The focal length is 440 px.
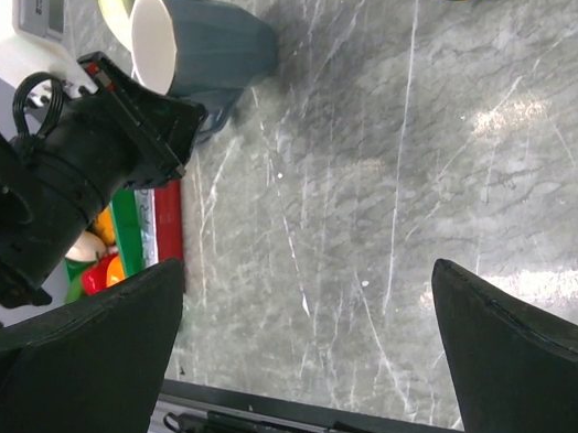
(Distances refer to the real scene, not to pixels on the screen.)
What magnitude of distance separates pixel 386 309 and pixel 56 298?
0.653 m

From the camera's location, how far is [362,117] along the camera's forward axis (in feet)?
1.217

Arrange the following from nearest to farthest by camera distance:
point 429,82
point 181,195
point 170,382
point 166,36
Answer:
point 429,82, point 166,36, point 181,195, point 170,382

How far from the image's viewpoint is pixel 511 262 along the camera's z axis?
30.2cm

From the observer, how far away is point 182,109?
0.362 m

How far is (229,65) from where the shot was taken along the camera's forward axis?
0.377 metres

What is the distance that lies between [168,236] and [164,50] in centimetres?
27.4

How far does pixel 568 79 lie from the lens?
257 mm

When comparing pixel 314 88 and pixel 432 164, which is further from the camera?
pixel 314 88

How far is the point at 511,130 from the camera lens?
28.6 cm

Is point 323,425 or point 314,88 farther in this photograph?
point 323,425

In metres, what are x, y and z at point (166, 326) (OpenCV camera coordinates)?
(-0.037, 0.034, 0.135)

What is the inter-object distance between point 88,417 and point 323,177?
340mm

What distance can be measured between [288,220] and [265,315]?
0.128m

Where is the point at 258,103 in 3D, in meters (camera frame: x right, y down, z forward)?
(-0.031, -0.119, 0.459)

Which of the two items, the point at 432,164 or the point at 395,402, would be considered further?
the point at 395,402

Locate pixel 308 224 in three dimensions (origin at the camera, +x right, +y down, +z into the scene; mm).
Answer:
(20, 8, 438)

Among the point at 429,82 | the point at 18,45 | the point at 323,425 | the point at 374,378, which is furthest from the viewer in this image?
the point at 323,425

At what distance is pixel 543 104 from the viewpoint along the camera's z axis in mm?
270

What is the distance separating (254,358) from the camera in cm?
54.5

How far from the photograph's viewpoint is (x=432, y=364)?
36.3 centimetres

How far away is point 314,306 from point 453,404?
0.162 meters

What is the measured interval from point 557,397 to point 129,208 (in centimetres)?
61.5
